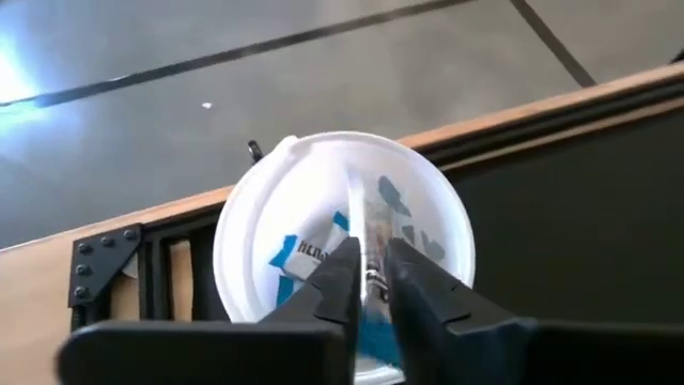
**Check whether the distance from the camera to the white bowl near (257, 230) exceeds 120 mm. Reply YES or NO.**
YES

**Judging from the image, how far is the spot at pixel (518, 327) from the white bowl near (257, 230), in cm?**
21.5

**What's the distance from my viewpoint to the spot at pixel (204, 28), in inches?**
71.5

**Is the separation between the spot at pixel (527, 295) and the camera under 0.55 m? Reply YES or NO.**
YES

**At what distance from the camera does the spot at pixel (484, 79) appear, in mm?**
1549

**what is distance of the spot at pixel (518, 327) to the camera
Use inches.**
1.6

